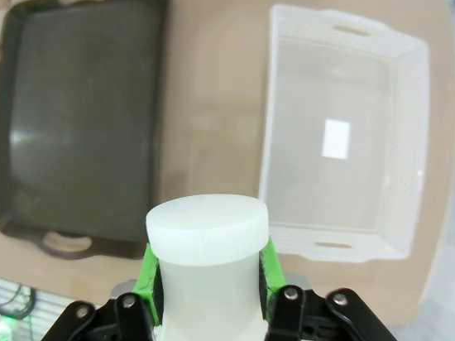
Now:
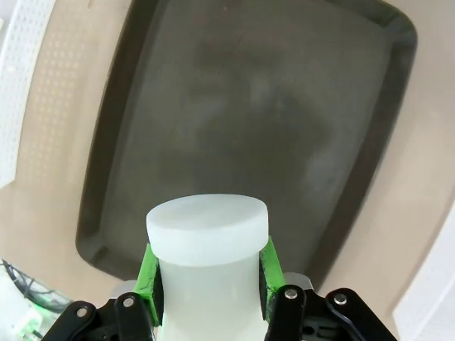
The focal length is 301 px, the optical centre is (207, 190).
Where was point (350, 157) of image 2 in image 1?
[147, 97]
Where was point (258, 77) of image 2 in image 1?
[74, 68]
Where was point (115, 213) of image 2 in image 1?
[14, 193]
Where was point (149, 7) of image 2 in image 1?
[9, 50]
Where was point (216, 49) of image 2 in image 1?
[48, 61]
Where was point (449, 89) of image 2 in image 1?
[225, 16]
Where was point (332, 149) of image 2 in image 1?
[133, 96]
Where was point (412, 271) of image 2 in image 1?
[253, 178]
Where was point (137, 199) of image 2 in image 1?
[24, 176]
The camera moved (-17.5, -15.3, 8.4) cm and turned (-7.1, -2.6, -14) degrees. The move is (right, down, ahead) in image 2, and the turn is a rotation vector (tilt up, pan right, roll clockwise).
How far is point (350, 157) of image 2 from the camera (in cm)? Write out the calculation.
Same point in image 1: (147, 97)
Lens distortion: too large to triangulate
Depth by eye ≈ 28.9 cm
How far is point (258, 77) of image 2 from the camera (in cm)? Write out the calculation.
Same point in image 1: (74, 68)
Lens distortion: too large to triangulate
Depth by eye ≈ 28.4 cm
